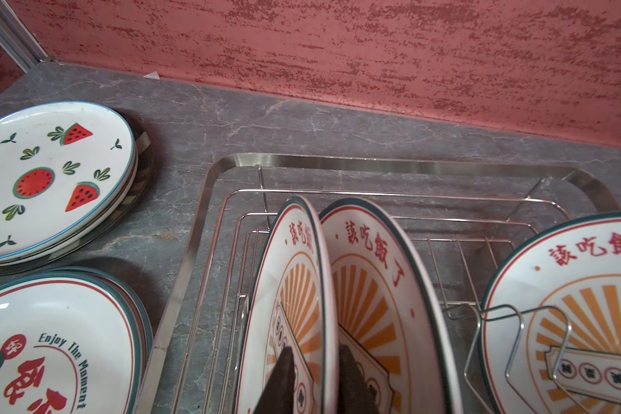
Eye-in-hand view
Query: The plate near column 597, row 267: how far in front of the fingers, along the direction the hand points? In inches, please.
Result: 3.1 inches.
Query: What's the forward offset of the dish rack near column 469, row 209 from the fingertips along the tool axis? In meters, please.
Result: Around 0.220 meters to go.
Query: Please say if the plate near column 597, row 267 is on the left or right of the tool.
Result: Hmm, right.
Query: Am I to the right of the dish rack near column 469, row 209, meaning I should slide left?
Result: no
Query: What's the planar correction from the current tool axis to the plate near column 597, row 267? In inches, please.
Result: Move 7.9 inches right and 0.8 inches down.
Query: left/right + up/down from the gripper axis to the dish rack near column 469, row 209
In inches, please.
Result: You'd move 7.9 inches right and 1.8 inches down.
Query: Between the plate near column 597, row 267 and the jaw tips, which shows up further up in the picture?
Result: The plate near column 597, row 267 is further up in the picture.
